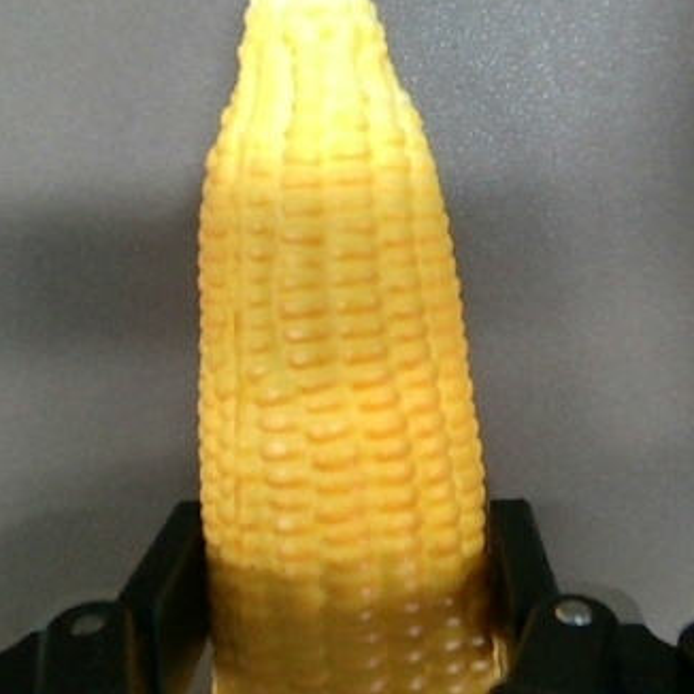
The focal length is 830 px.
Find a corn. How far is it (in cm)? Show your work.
Pixel: (341, 435)
Endpoints: (201, 341), (460, 324)
Size in pixels = sqrt((460 - 201)**2 + (341 - 324)**2) = 260 px
True size ~ 4.3 cm
Depth = focal length * true size / size in pixels = 830 * 4.3 / 260 = 13.7 cm
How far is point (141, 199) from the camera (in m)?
0.153
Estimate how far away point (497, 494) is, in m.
0.165
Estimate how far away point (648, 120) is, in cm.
15.9
